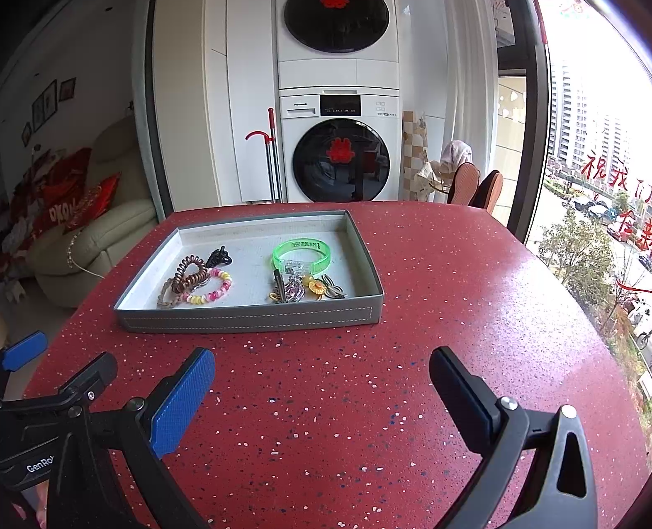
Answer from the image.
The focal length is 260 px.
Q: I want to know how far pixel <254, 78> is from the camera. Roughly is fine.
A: 1.00m.
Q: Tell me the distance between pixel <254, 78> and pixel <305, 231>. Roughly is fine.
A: 1.12m.
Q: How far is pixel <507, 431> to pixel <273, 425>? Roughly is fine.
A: 0.16m.
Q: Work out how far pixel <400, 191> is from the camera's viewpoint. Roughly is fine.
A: 1.37m.
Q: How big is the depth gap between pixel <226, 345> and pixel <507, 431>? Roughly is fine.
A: 0.17m.
